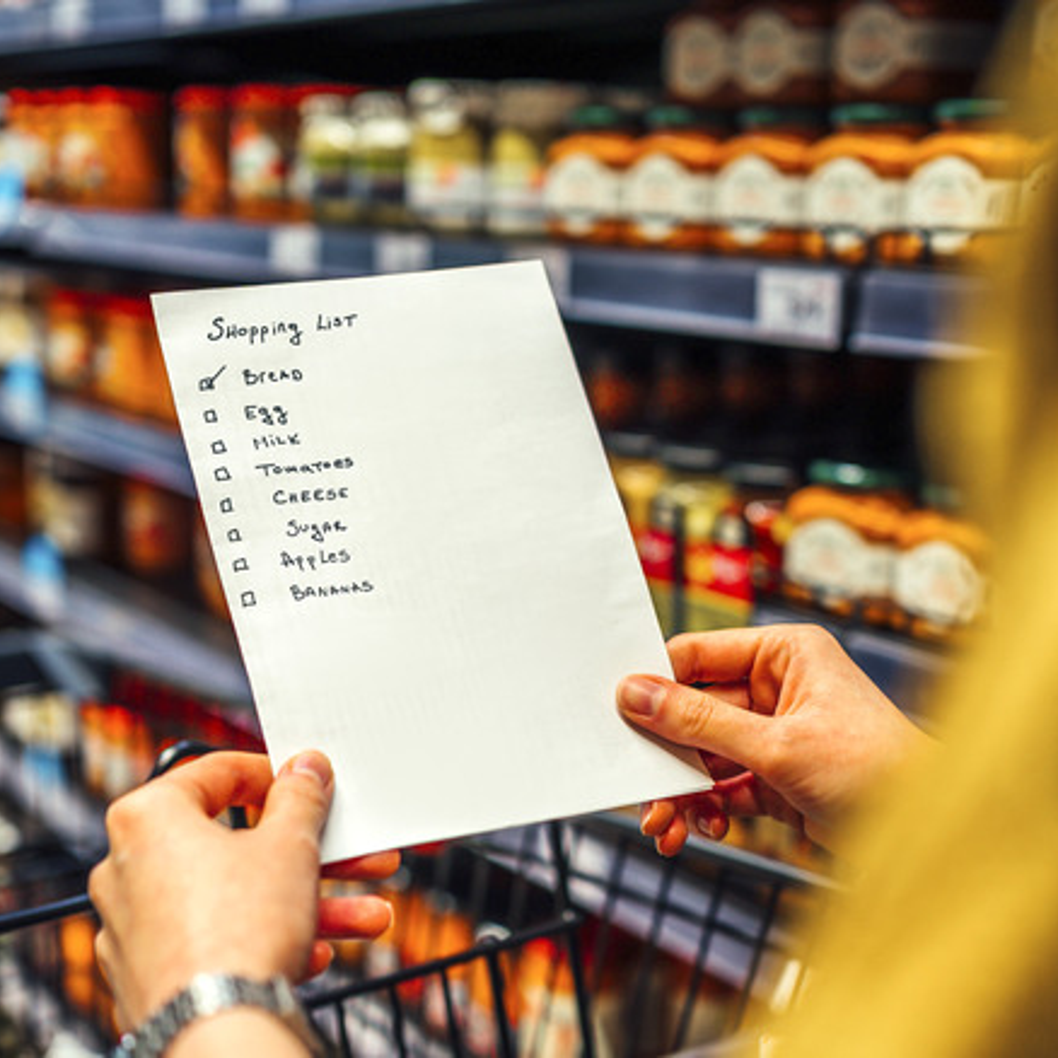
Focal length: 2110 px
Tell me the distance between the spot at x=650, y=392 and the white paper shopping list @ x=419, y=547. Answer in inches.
42.2 inches
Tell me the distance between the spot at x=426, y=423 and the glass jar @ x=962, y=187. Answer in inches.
26.9 inches
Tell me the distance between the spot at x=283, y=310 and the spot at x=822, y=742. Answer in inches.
11.0 inches
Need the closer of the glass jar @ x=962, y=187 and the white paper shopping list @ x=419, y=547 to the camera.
the white paper shopping list
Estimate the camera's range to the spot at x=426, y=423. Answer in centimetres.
82.8 centimetres
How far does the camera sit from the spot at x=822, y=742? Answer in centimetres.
86.0 centimetres
